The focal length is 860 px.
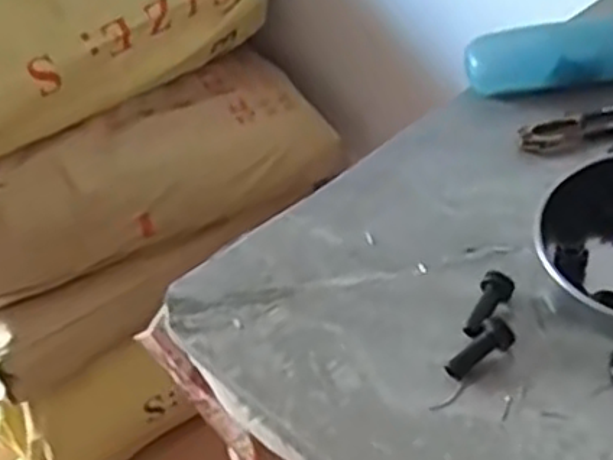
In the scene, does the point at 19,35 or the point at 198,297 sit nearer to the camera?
the point at 198,297

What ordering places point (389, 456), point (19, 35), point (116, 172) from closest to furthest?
1. point (389, 456)
2. point (19, 35)
3. point (116, 172)

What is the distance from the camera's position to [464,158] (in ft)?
1.854

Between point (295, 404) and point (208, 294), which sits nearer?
point (295, 404)

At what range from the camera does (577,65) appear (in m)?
0.607

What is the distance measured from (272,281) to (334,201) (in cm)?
7.5

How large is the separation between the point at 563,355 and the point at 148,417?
3.264 ft

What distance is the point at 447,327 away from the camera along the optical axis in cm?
45.5

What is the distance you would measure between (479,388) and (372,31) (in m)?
1.197

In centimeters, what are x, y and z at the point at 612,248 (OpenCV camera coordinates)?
(18.2, 1.1, 50.0)

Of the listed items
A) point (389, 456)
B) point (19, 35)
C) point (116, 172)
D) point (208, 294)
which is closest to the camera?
point (389, 456)

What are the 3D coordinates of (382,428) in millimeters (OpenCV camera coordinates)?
(37, 96, 413)

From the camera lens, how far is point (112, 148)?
117.8 cm

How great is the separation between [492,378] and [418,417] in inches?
1.76

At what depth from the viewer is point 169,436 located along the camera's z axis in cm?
139.0

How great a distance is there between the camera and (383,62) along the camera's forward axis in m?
1.584

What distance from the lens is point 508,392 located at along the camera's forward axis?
1.374ft

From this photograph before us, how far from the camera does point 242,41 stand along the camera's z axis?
1396 mm

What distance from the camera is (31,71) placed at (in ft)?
3.513

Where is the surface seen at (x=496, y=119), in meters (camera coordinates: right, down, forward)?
(0.133, -0.078, 0.598)

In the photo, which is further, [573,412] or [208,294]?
[208,294]

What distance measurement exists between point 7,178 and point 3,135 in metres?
0.066

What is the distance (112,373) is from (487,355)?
3.098 ft
